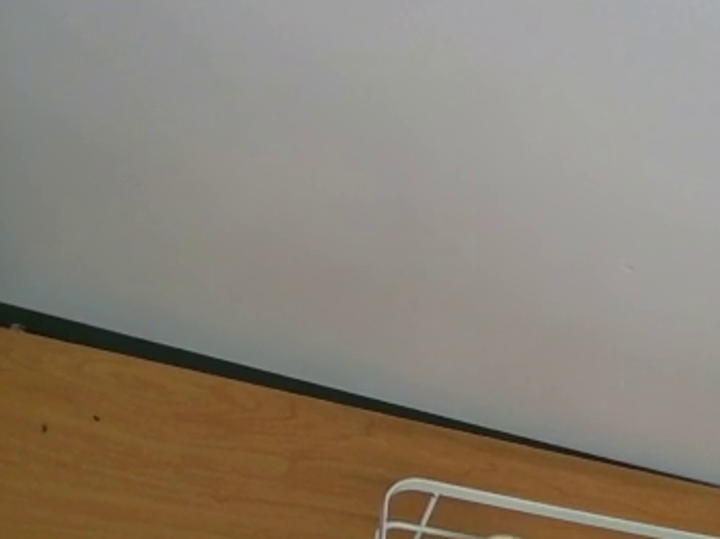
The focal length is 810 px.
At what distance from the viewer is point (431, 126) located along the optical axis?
1.619 ft

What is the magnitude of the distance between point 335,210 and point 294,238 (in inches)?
1.60

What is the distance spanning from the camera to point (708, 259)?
1.730 ft

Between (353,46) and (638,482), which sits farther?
(638,482)

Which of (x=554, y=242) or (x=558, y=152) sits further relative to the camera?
(x=554, y=242)

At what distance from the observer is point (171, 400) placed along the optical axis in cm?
60.4

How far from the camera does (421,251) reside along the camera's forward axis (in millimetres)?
560

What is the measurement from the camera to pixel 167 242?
1.926ft

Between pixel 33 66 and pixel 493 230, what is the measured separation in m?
0.30

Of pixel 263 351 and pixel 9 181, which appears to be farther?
pixel 263 351

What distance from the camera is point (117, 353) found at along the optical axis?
0.64 meters

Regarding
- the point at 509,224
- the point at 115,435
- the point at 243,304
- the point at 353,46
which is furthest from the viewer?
the point at 243,304

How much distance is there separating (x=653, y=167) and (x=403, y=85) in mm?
162

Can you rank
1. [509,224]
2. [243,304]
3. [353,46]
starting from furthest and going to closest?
[243,304] > [509,224] > [353,46]

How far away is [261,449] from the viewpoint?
1.934ft

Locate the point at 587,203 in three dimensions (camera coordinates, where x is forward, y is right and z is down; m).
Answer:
(0.514, 0.148, -0.042)

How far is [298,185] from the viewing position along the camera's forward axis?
53.7 centimetres

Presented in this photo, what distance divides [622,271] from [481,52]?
18.9 cm

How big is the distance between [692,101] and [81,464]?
0.45 m

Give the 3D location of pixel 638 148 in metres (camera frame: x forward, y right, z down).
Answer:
(0.481, 0.170, -0.074)

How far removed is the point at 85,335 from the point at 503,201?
346 mm

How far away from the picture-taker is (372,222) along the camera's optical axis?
0.55 metres

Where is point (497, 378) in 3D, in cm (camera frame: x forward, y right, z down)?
(63.4, 11.1, 8.7)
